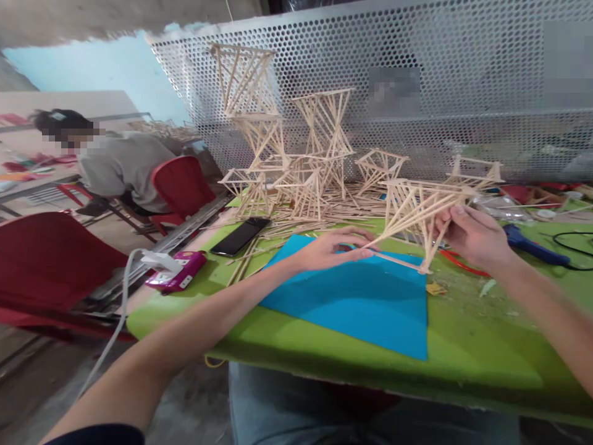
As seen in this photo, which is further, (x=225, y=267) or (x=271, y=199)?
(x=271, y=199)

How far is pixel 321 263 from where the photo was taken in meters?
0.302

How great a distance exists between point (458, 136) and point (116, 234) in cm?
285.0

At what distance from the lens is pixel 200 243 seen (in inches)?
20.42

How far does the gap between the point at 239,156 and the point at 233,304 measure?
598 mm

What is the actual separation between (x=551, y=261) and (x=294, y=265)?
1.562ft

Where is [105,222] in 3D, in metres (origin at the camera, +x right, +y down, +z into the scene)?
(-1.904, 0.001, 2.213)

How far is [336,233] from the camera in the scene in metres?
0.327

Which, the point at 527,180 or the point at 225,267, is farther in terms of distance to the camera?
the point at 527,180

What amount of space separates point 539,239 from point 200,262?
0.731 metres

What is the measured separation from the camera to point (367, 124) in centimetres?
102.2

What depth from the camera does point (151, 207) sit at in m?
1.366

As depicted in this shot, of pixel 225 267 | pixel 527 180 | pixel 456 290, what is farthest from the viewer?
pixel 527 180

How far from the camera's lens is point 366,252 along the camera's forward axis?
0.931ft

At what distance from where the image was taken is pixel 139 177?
124.8 cm

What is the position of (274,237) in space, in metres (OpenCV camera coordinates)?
(-0.051, 0.050, 0.489)

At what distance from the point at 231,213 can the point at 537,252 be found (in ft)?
2.373

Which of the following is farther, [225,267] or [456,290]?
[225,267]

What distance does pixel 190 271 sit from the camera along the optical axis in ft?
1.343

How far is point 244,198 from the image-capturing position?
1.852 feet

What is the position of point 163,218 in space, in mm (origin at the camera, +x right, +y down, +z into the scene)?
(-954, -39, 1545)

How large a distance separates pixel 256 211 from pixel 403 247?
0.413m

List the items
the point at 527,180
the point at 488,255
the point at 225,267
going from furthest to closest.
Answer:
1. the point at 527,180
2. the point at 225,267
3. the point at 488,255
